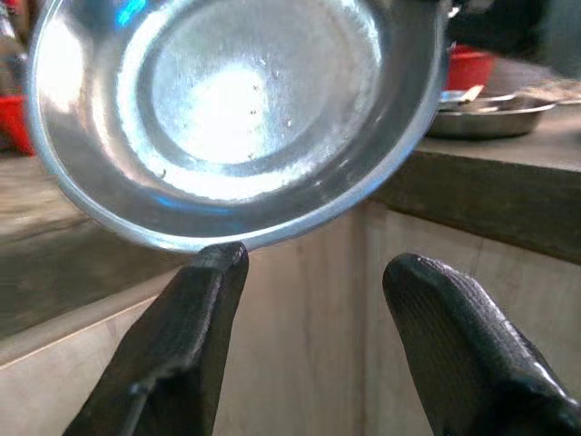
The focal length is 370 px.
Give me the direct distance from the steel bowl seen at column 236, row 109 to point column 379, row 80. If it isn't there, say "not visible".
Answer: 7.0cm
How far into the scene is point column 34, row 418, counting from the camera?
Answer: 31.9cm
